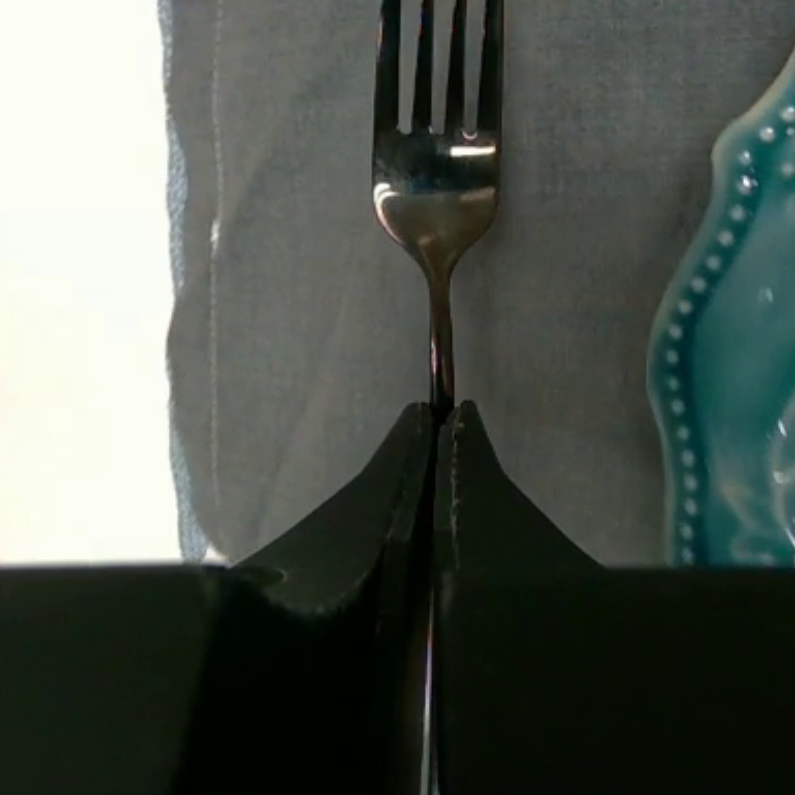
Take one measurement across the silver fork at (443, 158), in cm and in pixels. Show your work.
Physical size: about 2.4 cm
Endpoints: (372, 156), (498, 160)
Size in the image = sqrt((498 - 372)^2 + (160 - 156)^2) = 126 px
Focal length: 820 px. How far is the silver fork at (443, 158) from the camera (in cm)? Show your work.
Distance = focal length * physical size / size in the image = 820 * 2.4 / 126 = 15.6 cm
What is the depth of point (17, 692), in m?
0.031
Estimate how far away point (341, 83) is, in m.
0.188
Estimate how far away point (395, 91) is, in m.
0.158
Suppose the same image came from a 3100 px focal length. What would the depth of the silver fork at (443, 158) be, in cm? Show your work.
Distance = focal length * physical size / size in the image = 3100 * 2.4 / 126 = 59.0 cm
